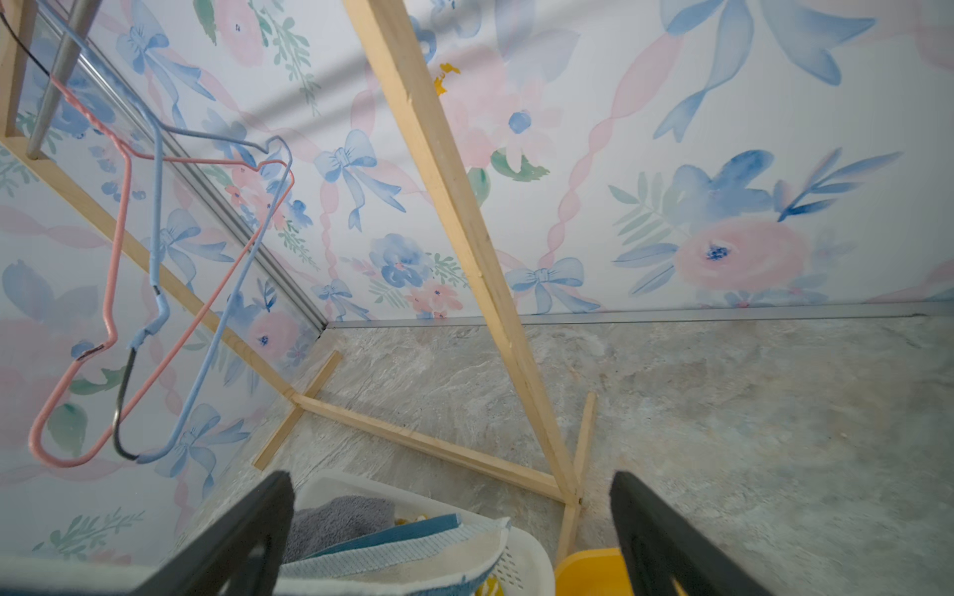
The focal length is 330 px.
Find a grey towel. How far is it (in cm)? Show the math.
Position in the image: (353, 516)
Edge pixels: (327, 503), (341, 541)
Span in the image = sqrt((341 - 327)^2 + (541 - 503)^2) = 40 px
True span: about 4.2 cm
Depth = focal length * true span / span in the image = 330 * 4.2 / 40 = 34.6 cm
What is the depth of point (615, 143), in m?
0.443
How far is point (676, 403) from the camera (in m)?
0.453
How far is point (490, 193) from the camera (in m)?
0.552
